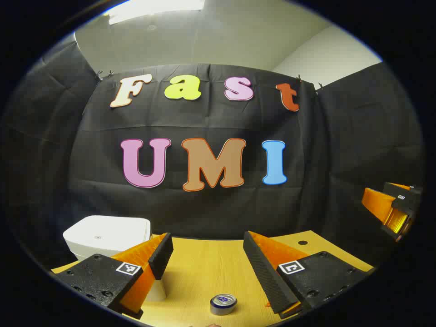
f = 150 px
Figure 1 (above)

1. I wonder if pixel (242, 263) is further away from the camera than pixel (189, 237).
nope
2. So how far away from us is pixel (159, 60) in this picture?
In camera coordinates, pixel (159, 60) has a depth of 143.5 cm.
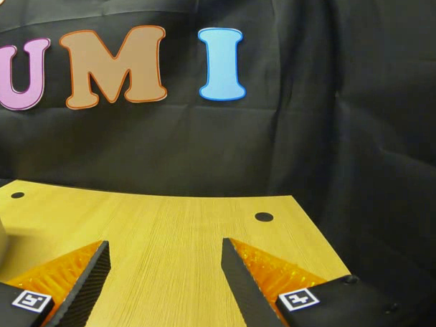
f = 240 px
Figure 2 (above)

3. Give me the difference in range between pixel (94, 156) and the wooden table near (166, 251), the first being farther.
Along the optical axis, pixel (94, 156) is offset behind the wooden table near (166, 251) by 25.7 cm.
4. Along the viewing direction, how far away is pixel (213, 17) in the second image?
From where the picture was taken, pixel (213, 17) in the second image is about 65.7 cm away.
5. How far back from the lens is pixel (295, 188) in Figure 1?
In camera coordinates, pixel (295, 188) in Figure 1 has a depth of 70.9 cm.
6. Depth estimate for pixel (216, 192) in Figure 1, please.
Measured from the camera, pixel (216, 192) in Figure 1 is 70.6 cm away.
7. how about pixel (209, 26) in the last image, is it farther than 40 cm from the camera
yep
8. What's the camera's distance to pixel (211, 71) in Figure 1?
From the look of it, pixel (211, 71) in Figure 1 is 78.2 cm from the camera.
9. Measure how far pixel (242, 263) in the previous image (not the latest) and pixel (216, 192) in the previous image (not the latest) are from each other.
A string stretched from pixel (242, 263) in the previous image (not the latest) to pixel (216, 192) in the previous image (not the latest) would measure 40.7 cm.
